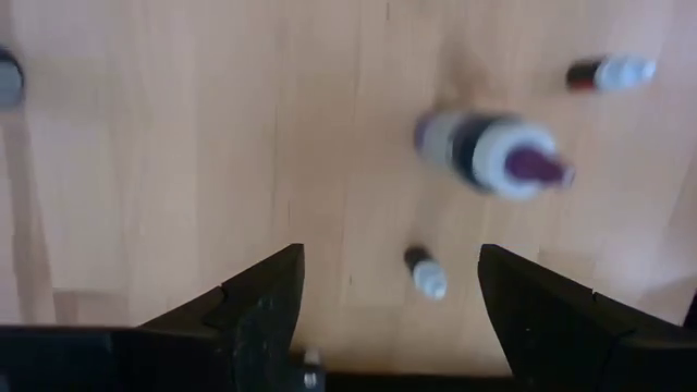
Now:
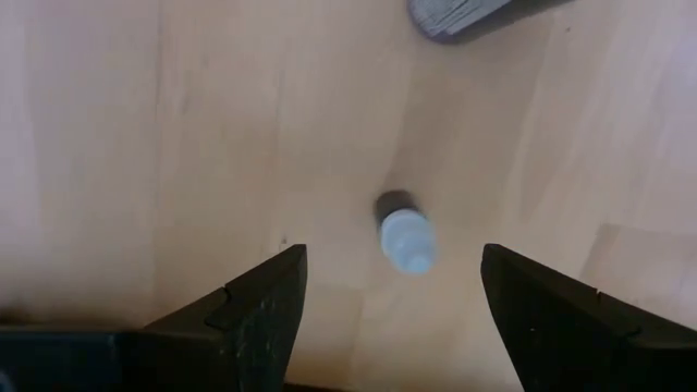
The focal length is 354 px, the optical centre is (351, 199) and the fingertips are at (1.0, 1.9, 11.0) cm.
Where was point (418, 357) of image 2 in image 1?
[437, 349]
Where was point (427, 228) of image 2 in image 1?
[438, 267]
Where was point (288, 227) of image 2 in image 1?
[352, 271]
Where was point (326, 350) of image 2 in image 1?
[377, 348]
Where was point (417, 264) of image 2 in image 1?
[435, 291]
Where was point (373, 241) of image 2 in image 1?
[406, 279]
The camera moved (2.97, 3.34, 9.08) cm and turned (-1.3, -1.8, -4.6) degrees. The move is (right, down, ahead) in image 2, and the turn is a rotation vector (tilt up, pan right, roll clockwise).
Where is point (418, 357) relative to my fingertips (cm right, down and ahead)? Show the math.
Same point in image 1: (437, 349)
Lens distortion: small
Corrected for the turn = (437, 349) rotated by (1.3, 1.8, 4.6) degrees = (436, 348)
Disparity in x = 436 - 418 = 18 px
Pixels from centre = 436 - 351 = 85 px
Depth = (focal length * move right - pixels from centre * move ahead) / disparity = (354 * 2.97 - 85 * 9.08) / 18 = (1051.38 - 771.8) / 18 = 279.58 / 18 = 15.5 cm
Right of the camera = (x - centre x) * depth / focal length = (418 - 351) * 15.5 / 354 = 2.9 cm
Down from the camera = (y - centre y) * depth / focal length = (357 - 199) * 15.5 / 354 = 6.9 cm
Offset = (right, down, depth) - fingertips = (2.9, 6.9, 15.5) - (1.0, 1.9, 11.0) = (1.9, 5.0, 4.5) cm
If I closed now, would that point be between the fingertips? no
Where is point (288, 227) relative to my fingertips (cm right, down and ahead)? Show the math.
Same point in image 1: (352, 271)
Lens distortion: small
Corrected for the turn = (352, 271) rotated by (1.3, 1.8, 4.6) degrees = (358, 263)
Disparity in x = 358 - 288 = 70 px
Pixels from centre = 358 - 351 = 7 px
Depth = (focal length * move right - pixels from centre * move ahead) / disparity = (354 * 2.97 - 7 * 9.08) / 70 = (1051.38 - 63.56) / 70 = 987.82 / 70 = 14.1 cm
Right of the camera = (x - centre x) * depth / focal length = (288 - 351) * 14.1 / 354 = -2.5 cm
Down from the camera = (y - centre y) * depth / focal length = (227 - 199) * 14.1 / 354 = 1.1 cm
Offset = (right, down, depth) - fingertips = (-2.5, 1.1, 14.1) - (1.0, 1.9, 11.0) = (-3.5, -0.8, 3.1) cm
If I closed now, would that point be between the fingertips? no
